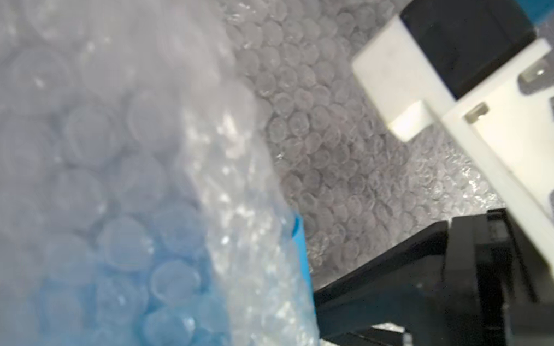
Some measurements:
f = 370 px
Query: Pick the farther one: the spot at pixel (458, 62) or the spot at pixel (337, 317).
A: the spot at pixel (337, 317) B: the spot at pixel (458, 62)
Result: A
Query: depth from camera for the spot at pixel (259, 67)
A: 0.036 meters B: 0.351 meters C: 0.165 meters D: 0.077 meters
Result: C
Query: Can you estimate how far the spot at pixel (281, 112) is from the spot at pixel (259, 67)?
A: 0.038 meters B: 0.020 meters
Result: B
